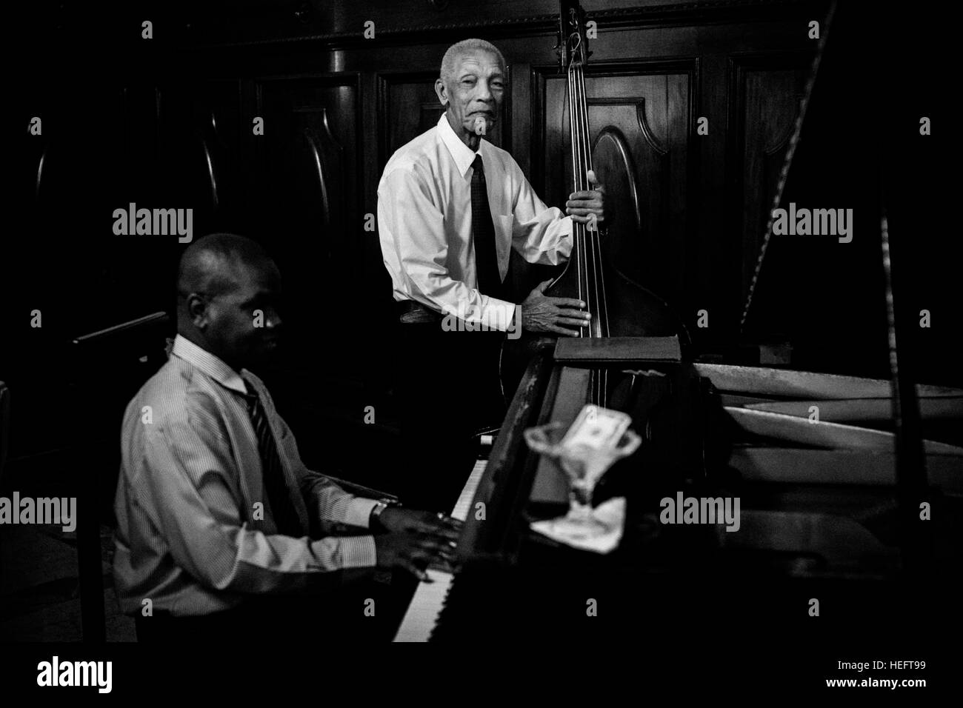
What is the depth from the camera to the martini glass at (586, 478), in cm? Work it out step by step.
Edges: (525, 439), (641, 439)
Physical size across the view ≈ 16.2 cm
Apparent size = 641 - 525 = 116 px
Focal length ≈ 1010 px
Depth = focal length × physical size / apparent size = 1010 × 16.2 / 116 = 141.1 cm
